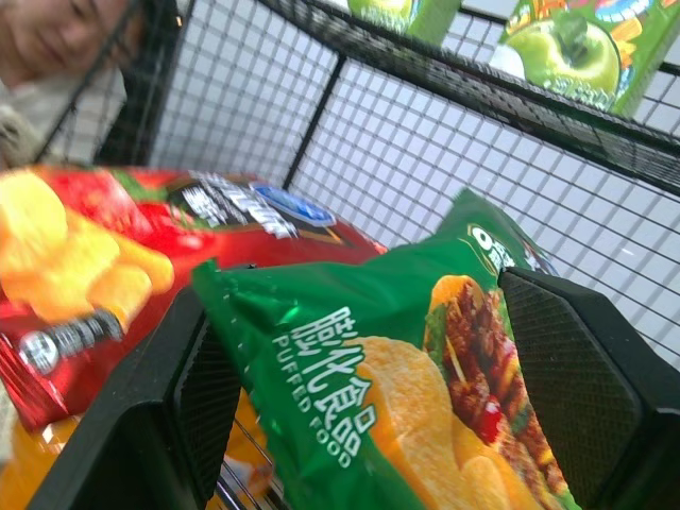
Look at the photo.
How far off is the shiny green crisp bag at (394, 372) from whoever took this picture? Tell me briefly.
The camera sees the shiny green crisp bag at (394, 372) at a depth of 7.5 cm.
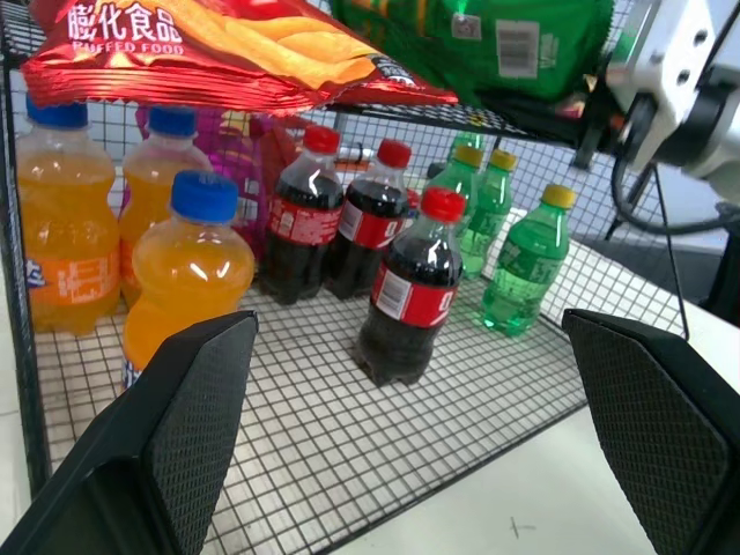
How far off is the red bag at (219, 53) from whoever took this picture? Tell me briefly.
The camera sees the red bag at (219, 53) at a depth of 13.8 cm.
